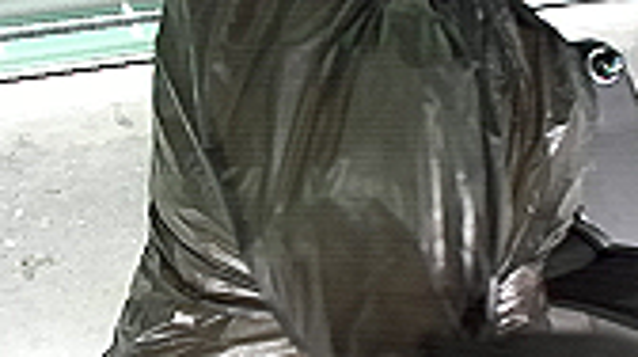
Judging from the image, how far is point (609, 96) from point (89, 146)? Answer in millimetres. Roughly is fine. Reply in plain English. roughly 945 mm
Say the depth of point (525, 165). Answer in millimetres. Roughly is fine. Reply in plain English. About 136 mm.
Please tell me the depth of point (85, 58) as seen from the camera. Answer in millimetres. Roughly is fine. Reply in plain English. 691 mm or so.
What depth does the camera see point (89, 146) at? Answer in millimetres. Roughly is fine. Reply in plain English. Its depth is about 697 mm.
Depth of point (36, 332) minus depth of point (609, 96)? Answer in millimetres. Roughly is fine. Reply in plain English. Roughly 86 mm.
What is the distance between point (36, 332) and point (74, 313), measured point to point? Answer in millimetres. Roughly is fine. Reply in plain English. Close to 71 mm.
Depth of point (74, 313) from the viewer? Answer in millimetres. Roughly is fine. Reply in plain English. Point (74, 313) sits about 650 mm away.
